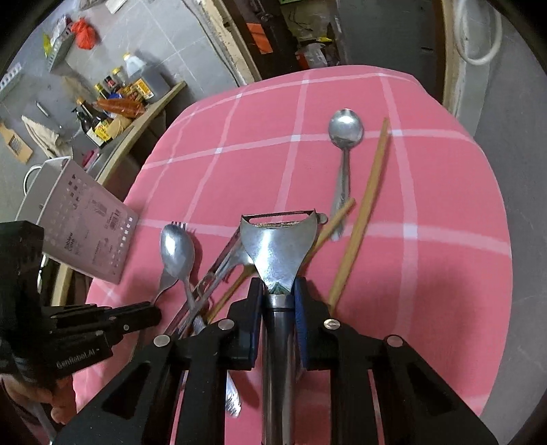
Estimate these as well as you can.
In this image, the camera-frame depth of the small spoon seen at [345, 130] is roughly 16.9 centimeters.
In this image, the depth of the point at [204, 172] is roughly 23.4 centimeters.
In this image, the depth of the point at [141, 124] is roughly 48.7 centimeters.
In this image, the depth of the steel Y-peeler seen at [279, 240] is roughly 12.8 centimeters.
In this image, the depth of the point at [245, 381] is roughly 11.2 centimeters.
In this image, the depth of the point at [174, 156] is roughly 28.3 centimeters.
